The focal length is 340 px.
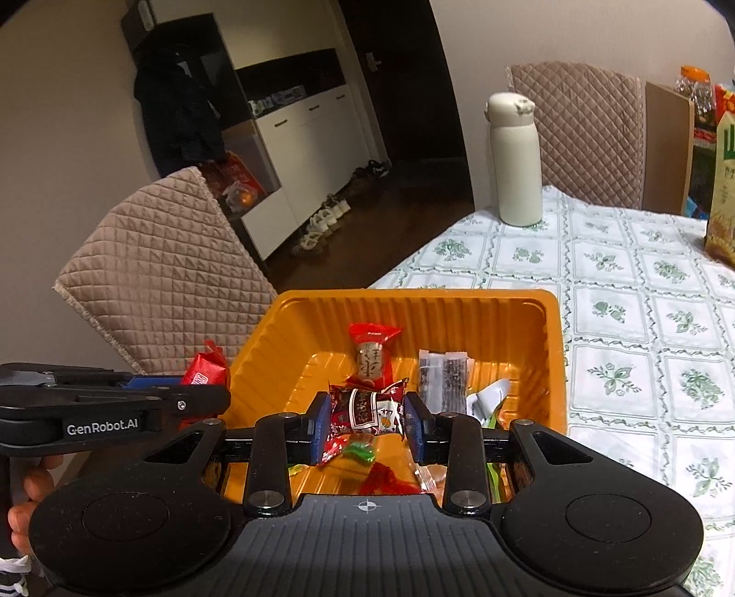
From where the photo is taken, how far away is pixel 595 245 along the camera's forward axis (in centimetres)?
36.7

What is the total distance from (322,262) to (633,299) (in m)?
1.850

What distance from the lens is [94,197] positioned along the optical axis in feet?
4.170

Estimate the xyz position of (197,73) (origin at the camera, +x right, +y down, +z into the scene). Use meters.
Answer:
(-1.033, -1.486, 1.507)

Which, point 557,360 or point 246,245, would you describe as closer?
point 557,360

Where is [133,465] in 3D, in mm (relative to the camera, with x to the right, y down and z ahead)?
(-52, 33, 58)

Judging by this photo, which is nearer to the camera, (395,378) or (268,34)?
(395,378)

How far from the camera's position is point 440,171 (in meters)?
2.592

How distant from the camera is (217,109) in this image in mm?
1707

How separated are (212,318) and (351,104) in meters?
2.515

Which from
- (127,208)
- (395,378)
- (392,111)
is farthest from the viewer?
(392,111)

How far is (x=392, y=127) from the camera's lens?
274.7 centimetres

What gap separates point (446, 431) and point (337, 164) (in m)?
2.714

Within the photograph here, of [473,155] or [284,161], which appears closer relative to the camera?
[473,155]

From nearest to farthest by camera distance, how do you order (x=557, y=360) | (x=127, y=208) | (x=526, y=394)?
(x=557, y=360)
(x=526, y=394)
(x=127, y=208)

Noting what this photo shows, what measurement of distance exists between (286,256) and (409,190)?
105.0cm

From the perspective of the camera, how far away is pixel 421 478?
0.229 meters

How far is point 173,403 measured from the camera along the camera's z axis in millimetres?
139

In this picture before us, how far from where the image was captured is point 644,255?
331 millimetres

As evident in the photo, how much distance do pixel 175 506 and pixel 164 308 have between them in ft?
2.448

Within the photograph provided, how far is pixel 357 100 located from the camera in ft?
8.366

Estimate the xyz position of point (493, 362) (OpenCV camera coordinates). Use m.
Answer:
(0.114, 0.040, 0.295)

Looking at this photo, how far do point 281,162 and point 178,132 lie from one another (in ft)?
2.338
